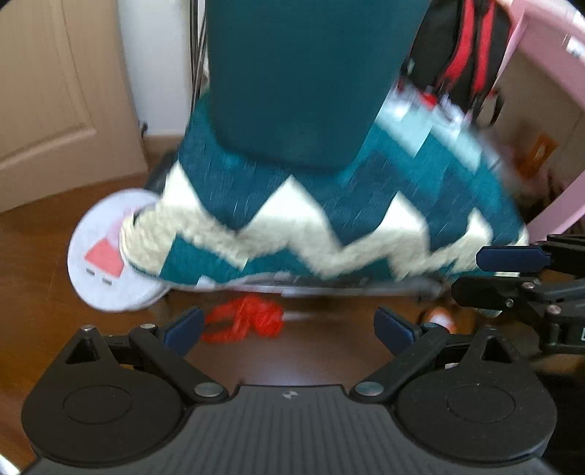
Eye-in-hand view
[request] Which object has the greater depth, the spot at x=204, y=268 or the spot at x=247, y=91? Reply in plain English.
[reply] I'd go with the spot at x=204, y=268.
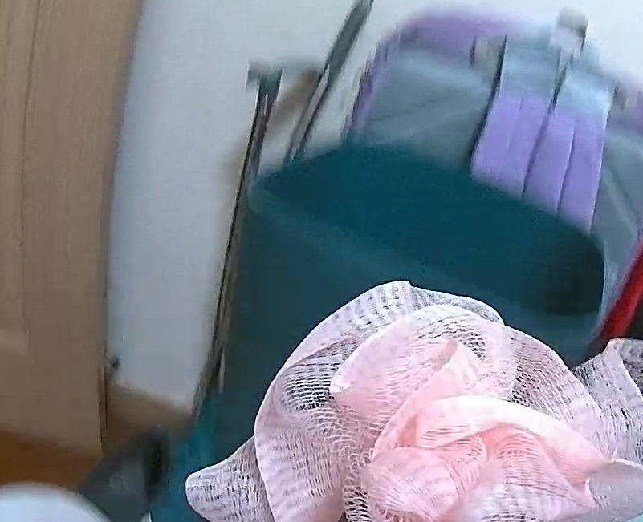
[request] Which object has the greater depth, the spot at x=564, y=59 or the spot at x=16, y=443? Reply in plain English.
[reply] I'd go with the spot at x=16, y=443.
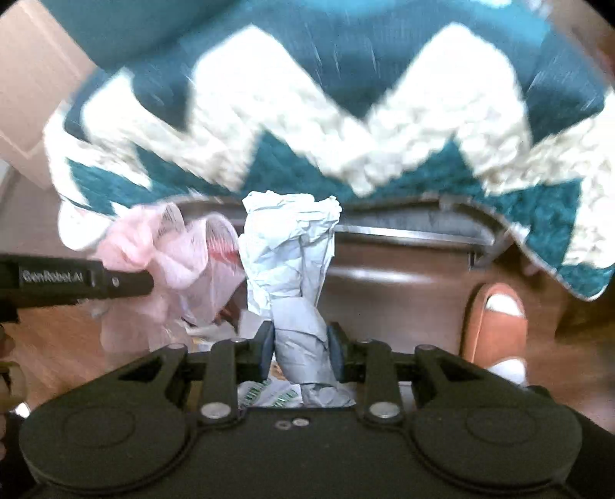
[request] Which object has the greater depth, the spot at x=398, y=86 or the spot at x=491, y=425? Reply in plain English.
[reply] I'd go with the spot at x=398, y=86.
